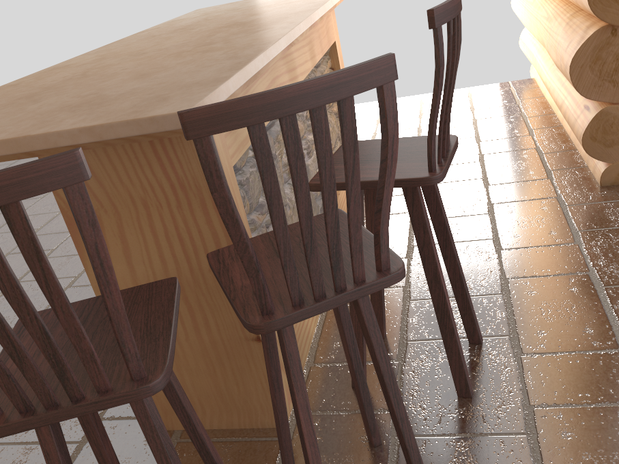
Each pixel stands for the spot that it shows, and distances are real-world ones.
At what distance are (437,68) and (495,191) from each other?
2.14m

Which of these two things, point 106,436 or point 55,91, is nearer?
point 106,436

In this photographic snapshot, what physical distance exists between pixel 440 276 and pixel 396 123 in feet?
3.05

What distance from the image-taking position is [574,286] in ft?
8.47

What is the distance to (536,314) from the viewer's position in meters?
2.46

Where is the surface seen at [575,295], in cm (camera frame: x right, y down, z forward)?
(112, 27, 252)

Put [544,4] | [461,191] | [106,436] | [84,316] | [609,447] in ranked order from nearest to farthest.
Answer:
[84,316] → [106,436] → [609,447] → [461,191] → [544,4]

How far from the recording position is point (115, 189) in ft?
6.07

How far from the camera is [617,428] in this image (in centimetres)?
187

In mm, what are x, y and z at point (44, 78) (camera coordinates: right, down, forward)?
(-1033, -601, 2385)

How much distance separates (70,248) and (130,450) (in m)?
2.24

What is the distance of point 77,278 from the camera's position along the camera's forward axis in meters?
3.69

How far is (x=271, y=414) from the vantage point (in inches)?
85.2

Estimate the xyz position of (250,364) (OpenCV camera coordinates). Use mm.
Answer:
(-202, 454, 2076)

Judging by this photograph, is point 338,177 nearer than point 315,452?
No

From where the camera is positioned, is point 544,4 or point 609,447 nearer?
point 609,447

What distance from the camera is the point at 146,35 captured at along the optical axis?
322 cm

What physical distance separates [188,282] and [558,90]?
10.1 feet

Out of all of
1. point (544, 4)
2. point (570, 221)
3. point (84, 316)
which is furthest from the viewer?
point (544, 4)

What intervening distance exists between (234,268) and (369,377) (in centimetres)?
105

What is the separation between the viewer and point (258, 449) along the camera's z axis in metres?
2.12

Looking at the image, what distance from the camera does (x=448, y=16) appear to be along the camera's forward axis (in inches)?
62.7

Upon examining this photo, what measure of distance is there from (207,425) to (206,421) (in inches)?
0.8
